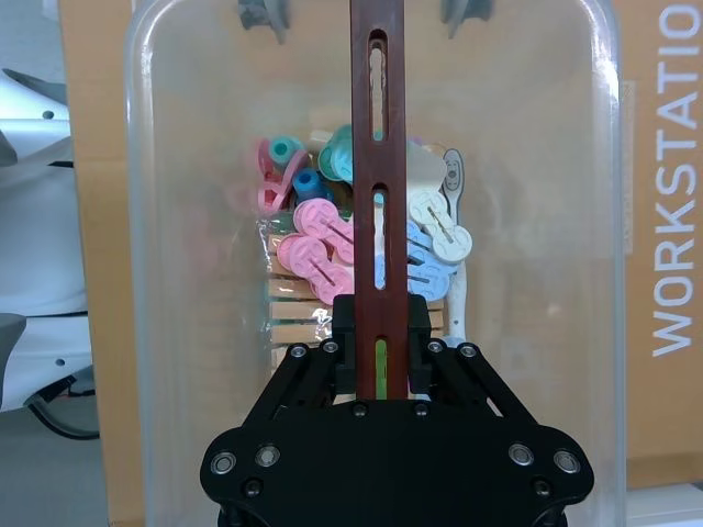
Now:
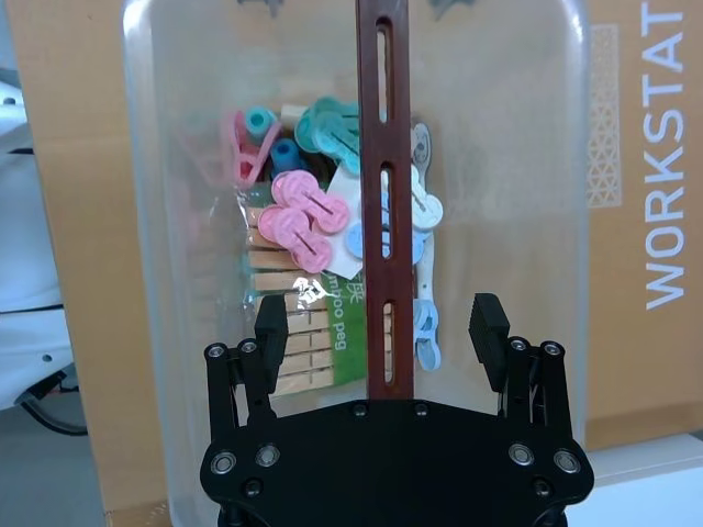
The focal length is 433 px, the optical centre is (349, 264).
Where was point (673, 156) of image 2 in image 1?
[685, 209]
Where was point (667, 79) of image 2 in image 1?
[681, 135]
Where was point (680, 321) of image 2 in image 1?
[687, 371]
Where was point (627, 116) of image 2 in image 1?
[641, 168]
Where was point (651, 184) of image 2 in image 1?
[662, 235]
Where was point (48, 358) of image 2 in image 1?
[62, 362]
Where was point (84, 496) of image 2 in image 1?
[80, 503]
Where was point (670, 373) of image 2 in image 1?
[676, 423]
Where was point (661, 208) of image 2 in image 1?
[671, 258]
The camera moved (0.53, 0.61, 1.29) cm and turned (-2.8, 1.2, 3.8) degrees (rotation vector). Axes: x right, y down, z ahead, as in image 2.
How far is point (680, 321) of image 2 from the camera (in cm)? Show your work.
Match in image 1: (687, 371)
Lens distortion: small
With the camera's turn undone = (687, 371) rotated by (2.8, -1.2, -3.8) degrees = (675, 326)
Disparity in x = 675 − 680 = -5 px, too small to triangulate
Depth ≈ 38.9 cm
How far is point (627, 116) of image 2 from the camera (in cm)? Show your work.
Match in image 1: (641, 168)
Lens distortion: small
With the camera's turn undone = (641, 168) rotated by (2.8, -1.2, -3.8) degrees = (624, 128)
Disparity in y = 128 − 116 = 12 px
Pixels from centre = 128 − 264 = -136 px
Depth = (focal length × move down − pixels from centre × move ahead) / disparity = (433 × 0.61 − (-136) × 1.29) / 12 = (264.13 − (-175.44)) / 12 = 439.57 / 12 = 36.6 cm
